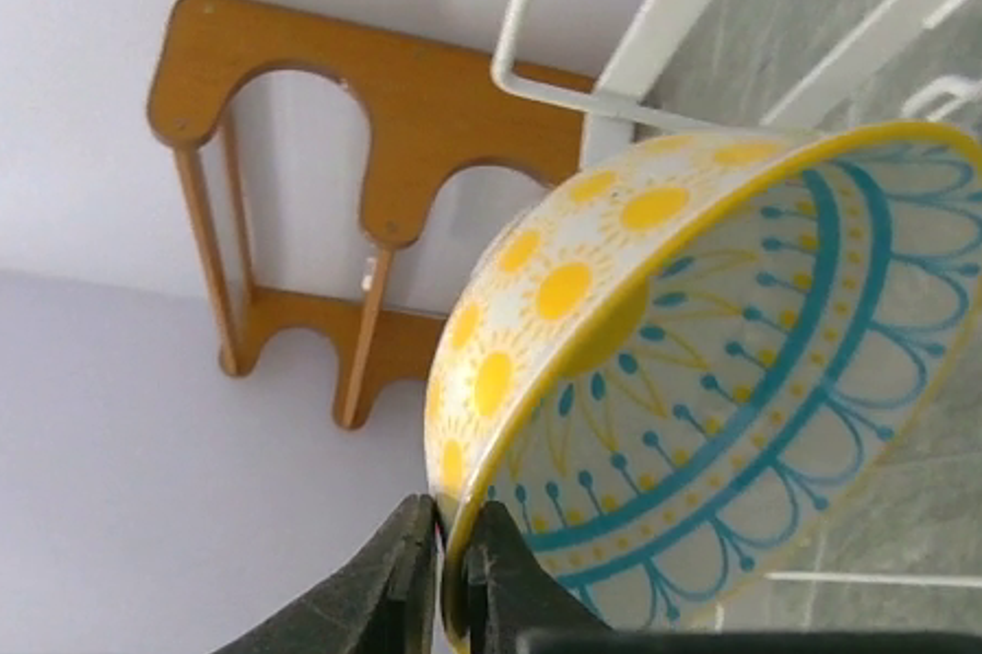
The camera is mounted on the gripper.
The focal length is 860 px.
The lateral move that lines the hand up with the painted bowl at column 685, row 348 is 0.048 m to the right.
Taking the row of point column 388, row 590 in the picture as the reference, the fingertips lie above it.
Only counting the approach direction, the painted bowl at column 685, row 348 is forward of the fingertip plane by 0.053 m.
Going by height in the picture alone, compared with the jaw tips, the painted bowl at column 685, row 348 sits higher.
